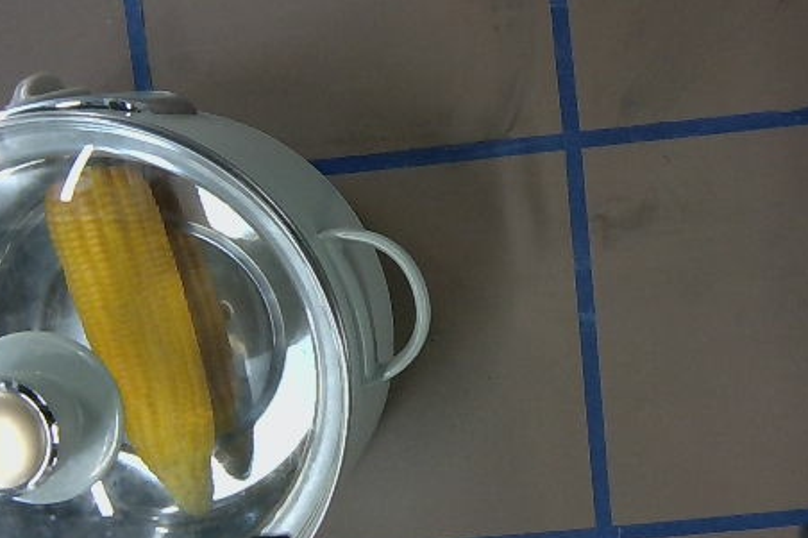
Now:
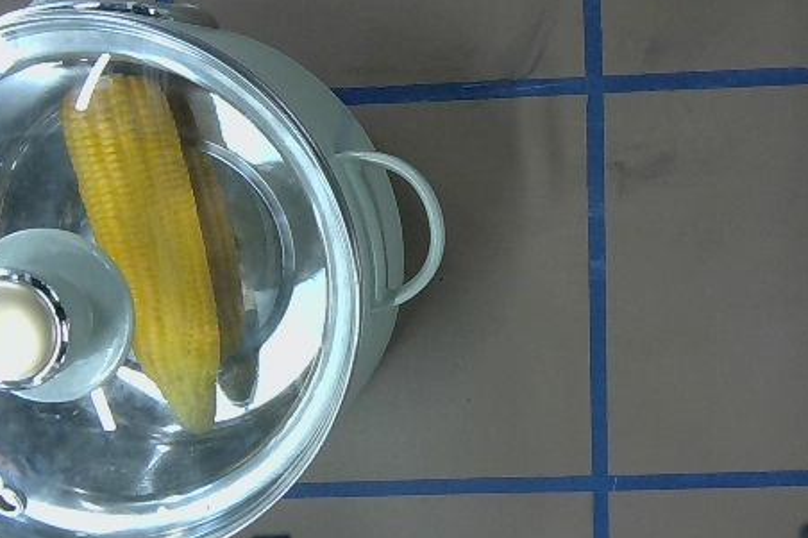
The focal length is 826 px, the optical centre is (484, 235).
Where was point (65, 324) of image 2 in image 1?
[54, 427]
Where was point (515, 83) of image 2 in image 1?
[494, 143]
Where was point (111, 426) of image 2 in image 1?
[109, 512]
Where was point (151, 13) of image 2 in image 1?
[127, 108]
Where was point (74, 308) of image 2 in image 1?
[62, 410]
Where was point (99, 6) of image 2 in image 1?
[75, 105]
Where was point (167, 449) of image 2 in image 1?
[166, 531]
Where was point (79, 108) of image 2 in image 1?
[63, 200]
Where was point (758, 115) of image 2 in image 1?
[736, 160]
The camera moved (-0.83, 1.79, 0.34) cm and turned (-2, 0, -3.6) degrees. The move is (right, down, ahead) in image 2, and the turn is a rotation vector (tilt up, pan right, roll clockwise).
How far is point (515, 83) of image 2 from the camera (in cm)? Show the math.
Same point in image 1: (494, 143)
Lens distortion: small
With the camera's turn undone = (494, 143) rotated by (2, 0, 3.6) degrees = (501, 115)
Parallax in y = 115 - 83 = 32 px
Pixels from centre = 115 - 235 = -120 px
Depth = (focal length * move down - pixels from centre * move ahead) / parallax = (826 * 1.79 - (-120) * 0.34) / 32 = (1478.54 - (-40.8)) / 32 = 1519.34 / 32 = 47.5 cm
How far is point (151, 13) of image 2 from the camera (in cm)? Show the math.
Same point in image 1: (127, 108)
Lens distortion: small
With the camera's turn undone = (127, 108) rotated by (2, 0, 3.6) degrees = (134, 56)
Parallax in y = 56 - 13 = 43 px
Pixels from centre = 56 - 235 = -179 px
Depth = (focal length * move down - pixels from centre * move ahead) / parallax = (826 * 1.79 - (-179) * 0.34) / 43 = (1478.54 - (-60.86)) / 43 = 1539.4 / 43 = 35.8 cm
